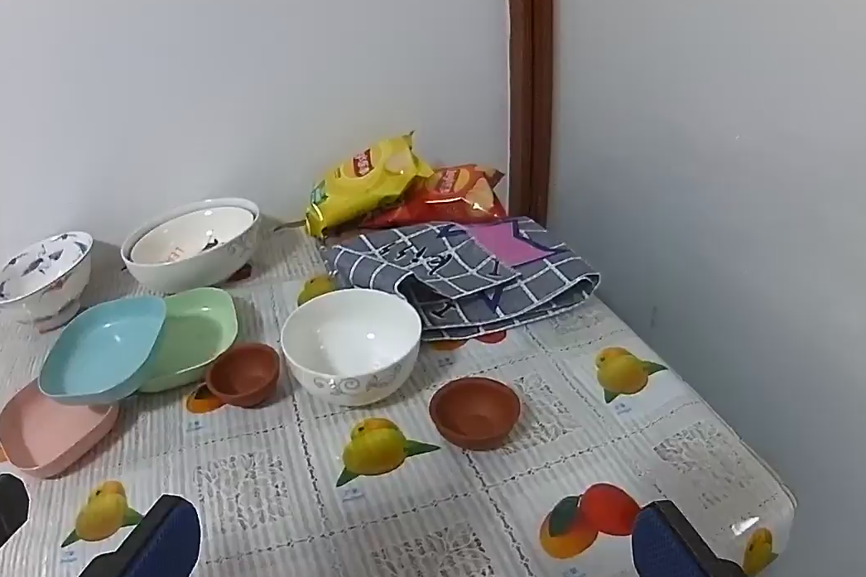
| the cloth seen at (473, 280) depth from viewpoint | 54.9 centimetres |
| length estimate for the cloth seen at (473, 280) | 24.9 centimetres |
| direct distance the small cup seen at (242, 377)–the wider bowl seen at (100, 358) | 16.6 centimetres |
